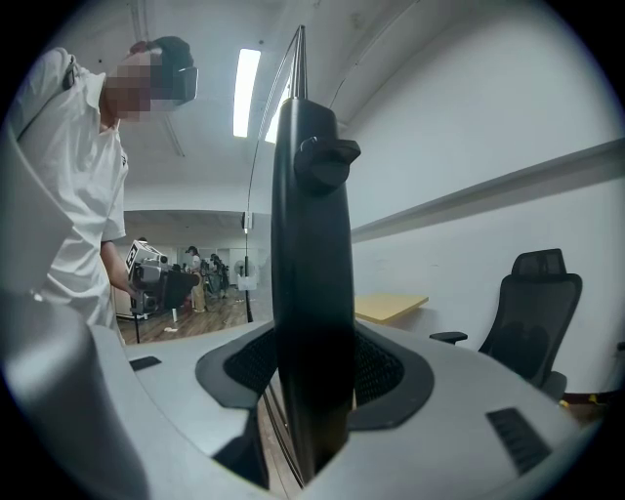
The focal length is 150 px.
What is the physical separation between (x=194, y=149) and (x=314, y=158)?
3.518 metres

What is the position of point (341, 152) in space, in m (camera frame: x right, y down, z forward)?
(0.016, -0.056, 0.076)

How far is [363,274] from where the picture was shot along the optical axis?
1741 mm

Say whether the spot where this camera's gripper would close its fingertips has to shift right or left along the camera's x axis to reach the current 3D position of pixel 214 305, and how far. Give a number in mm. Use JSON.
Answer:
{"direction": "left", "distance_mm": 2599}

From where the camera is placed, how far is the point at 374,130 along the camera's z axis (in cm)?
139.3

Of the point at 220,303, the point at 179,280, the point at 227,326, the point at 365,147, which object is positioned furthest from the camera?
the point at 220,303

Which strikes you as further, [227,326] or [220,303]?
[220,303]

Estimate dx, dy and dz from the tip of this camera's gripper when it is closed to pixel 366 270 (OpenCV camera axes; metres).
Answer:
(0.639, 0.207, 1.588)

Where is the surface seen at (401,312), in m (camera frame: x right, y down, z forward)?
(0.503, 0.370, 0.731)

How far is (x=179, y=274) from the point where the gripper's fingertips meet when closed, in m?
0.314

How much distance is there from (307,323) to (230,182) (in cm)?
340.4

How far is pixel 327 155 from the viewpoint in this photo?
0.249 ft

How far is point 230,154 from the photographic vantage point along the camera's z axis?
7.913ft

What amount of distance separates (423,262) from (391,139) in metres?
1.256

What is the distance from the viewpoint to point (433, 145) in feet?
2.752

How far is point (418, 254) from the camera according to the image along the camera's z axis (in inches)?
43.12

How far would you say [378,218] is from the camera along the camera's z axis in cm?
146.1

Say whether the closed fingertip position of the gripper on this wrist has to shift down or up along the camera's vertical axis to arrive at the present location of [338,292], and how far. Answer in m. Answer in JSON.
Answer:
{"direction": "up", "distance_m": 0.029}

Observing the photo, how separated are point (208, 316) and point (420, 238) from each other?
11.688 feet

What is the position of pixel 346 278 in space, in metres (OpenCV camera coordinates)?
(0.018, 0.017, 0.079)

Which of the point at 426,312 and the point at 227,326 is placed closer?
the point at 426,312

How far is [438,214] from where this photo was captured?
920mm

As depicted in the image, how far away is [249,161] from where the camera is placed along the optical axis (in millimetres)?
2724

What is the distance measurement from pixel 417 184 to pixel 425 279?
79.9 centimetres

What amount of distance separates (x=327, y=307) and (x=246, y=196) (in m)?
3.271

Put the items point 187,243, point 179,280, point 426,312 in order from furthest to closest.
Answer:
1. point 187,243
2. point 426,312
3. point 179,280

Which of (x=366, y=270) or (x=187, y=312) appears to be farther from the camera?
(x=187, y=312)
